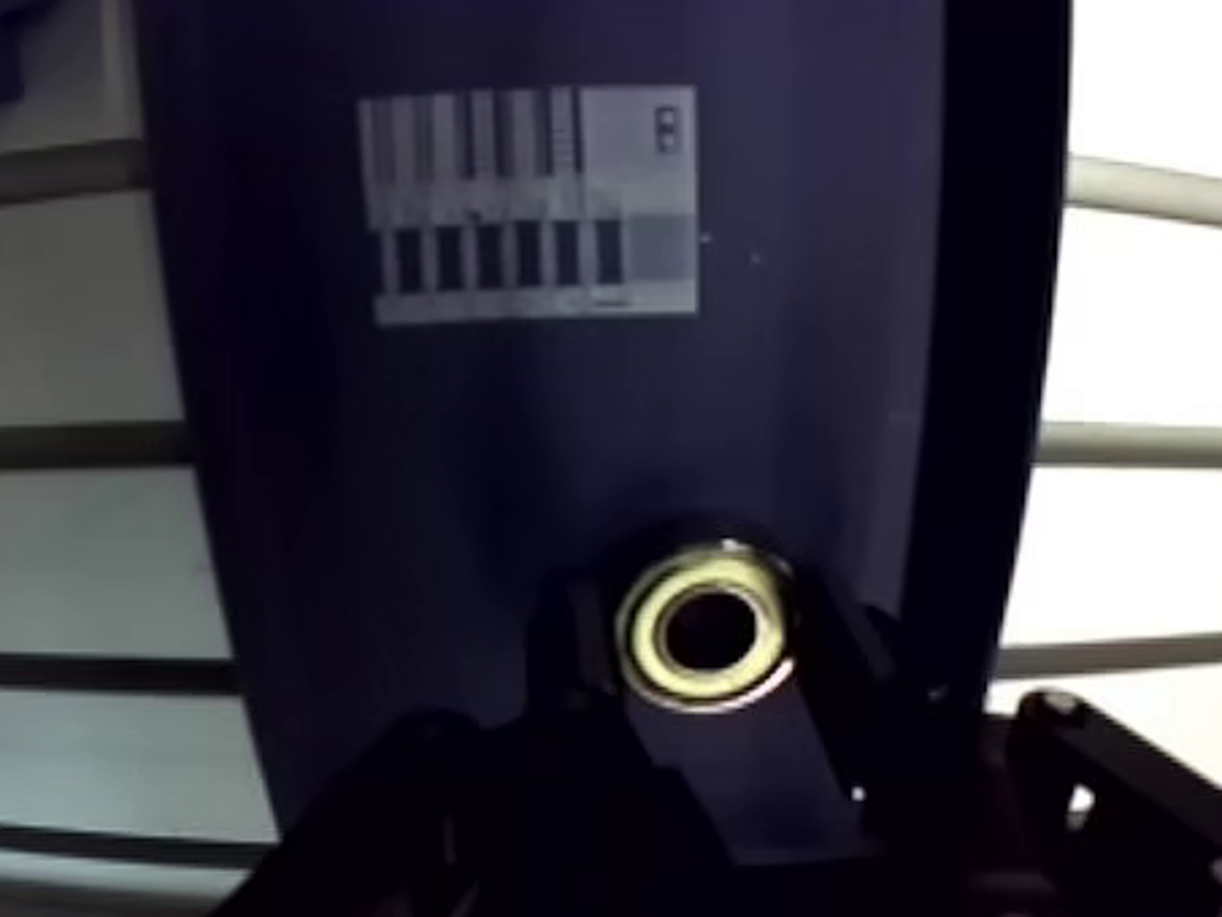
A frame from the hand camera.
Tell me the distance from the viewpoint to the dark tray. Use centimetres. Format: JSON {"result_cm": 17.0}
What's the depth of the white label in this frame in centimetres? Format: JSON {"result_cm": 15.1}
How far away does the bearing sit from the point where this was shot in centimetres? Format: JSON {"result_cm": 18.1}
If you measured the white label with a tape, what would you get along its longest side in centimetres? Format: JSON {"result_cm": 5.0}
